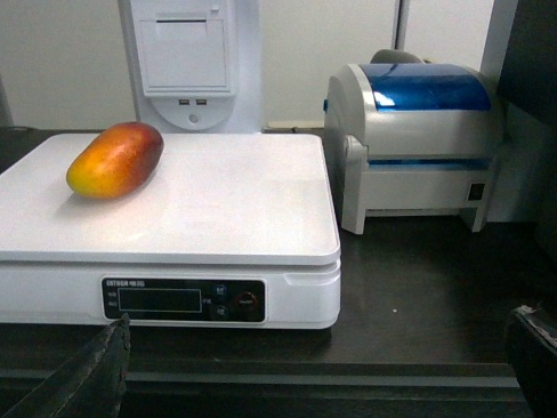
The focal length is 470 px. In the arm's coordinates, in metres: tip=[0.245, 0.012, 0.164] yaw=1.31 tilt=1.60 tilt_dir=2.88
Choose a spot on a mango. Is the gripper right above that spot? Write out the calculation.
Mango: at (115, 161)
Where the gripper would land: below the picture
Error right in the picture ≈ -0.152 m
Error up in the picture ≈ 0.313 m
Picture right, in the arm's axes = (cos(yaw), sin(yaw)) = (cos(1.31), sin(1.31)) = (0.258, 0.966)
Picture up, in the arm's axes = (-sin(yaw), cos(yaw)) = (-0.966, 0.258)
Move = error right * picture right + error up * picture up = -0.152 * (0.258, 0.966) + 0.313 * (-0.966, 0.258) = (-0.342, -0.066) m
New position = tip + move = (0.245, 0.012) + (-0.342, -0.066) = (-0.097, -0.054) m
Distance to move = sqrt((-0.342)^2 + (-0.066)^2) = 0.348 m
Lined up (within 0.02 m)? 0.348 >= 0.02, so no
